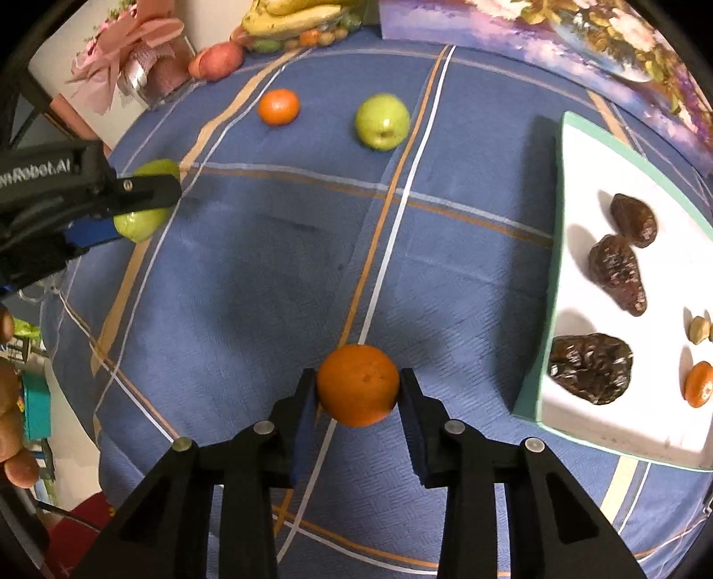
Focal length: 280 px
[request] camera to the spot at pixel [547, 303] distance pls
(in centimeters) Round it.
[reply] The camera is 11 cm from the spot at pixel [547, 303].
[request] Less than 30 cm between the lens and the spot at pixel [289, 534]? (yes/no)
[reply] Yes
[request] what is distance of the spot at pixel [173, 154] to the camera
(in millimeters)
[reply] Roughly 236 mm.
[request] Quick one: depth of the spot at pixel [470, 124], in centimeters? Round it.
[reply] About 17 cm from the camera.
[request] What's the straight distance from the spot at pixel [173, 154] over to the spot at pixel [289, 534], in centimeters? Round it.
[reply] Around 38 cm.
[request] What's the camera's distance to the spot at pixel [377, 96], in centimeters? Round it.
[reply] 15 cm or so.
